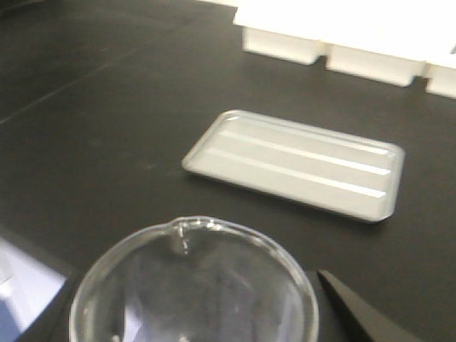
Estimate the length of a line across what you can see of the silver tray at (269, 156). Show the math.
True size ≈ 24.4 cm
Endpoints: (199, 141), (398, 186)
Size in the image = √((398 − 199)² + (186 − 141)²) = 204 px
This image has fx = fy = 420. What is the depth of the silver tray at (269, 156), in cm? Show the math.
Depth = focal length × true size / size in the image = 420 × 24.4 / 204 = 50.2 cm
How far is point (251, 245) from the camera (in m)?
0.117
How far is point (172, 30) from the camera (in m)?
0.885
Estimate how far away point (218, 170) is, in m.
0.517
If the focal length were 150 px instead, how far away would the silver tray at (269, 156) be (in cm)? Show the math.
Depth = focal length × true size / size in the image = 150 × 24.4 / 204 = 17.9 cm
